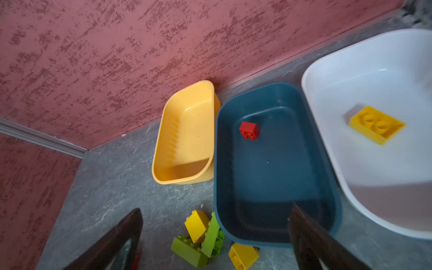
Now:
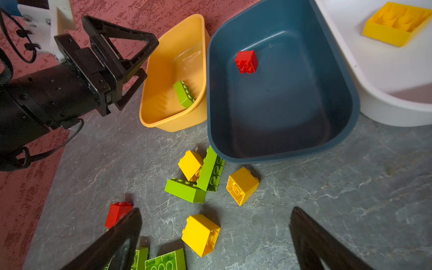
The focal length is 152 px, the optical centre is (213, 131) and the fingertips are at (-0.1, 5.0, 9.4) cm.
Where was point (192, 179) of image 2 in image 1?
[197, 242]
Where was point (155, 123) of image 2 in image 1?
[166, 182]
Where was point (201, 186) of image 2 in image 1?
[205, 252]
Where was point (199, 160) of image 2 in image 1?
[204, 223]
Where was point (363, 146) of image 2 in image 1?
[351, 234]
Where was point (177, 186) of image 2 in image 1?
[182, 247]
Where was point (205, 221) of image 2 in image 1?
out of view
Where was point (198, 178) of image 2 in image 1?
[203, 242]
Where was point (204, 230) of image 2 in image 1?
out of view
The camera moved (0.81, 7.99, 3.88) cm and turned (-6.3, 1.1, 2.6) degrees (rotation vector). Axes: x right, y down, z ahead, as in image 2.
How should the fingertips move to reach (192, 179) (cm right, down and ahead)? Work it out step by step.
Match in image 1: (197, 242)
Lens distortion: small, but non-square pixels can throw off triangulation
Depth ~ 24.9 cm
Right of the camera ~ -3.5 cm
Down from the camera ~ 7.5 cm
Offset = (right, down, depth) - fingertips = (-3.5, 7.5, 24.9) - (-0.1, 5.0, 9.4) = (-3.4, 2.5, 15.5) cm
Would the fingertips close on that exact spot? no
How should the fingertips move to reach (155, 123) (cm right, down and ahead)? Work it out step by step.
Match in image 1: (166, 182)
Lens distortion: small, but non-square pixels can throw off triangulation
Depth ~ 27.8 cm
Right of the camera ~ -10.6 cm
Down from the camera ~ -1.2 cm
Offset = (right, down, depth) - fingertips = (-10.6, -1.2, 27.8) - (-0.1, 5.0, 9.4) = (-10.5, -6.2, 18.4) cm
Would the fingertips close on that exact spot? no
